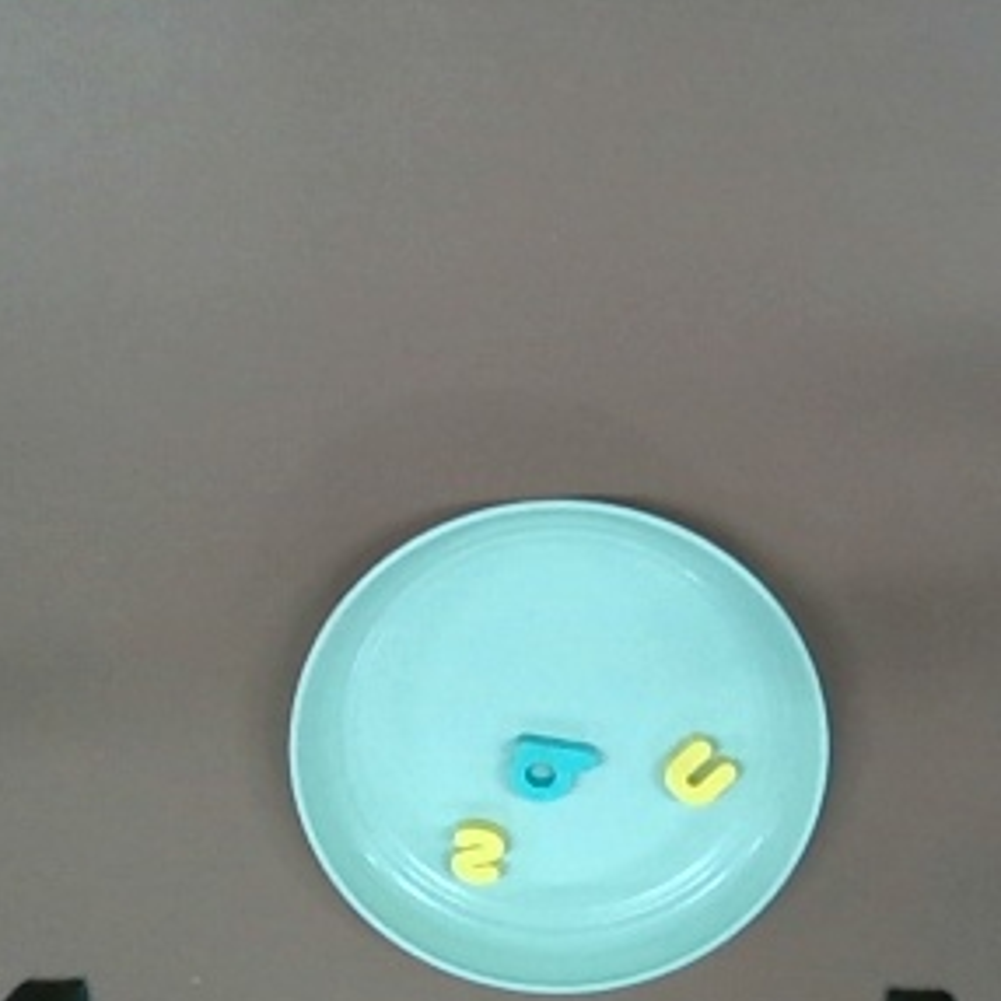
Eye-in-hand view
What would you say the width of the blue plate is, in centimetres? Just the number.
19.7
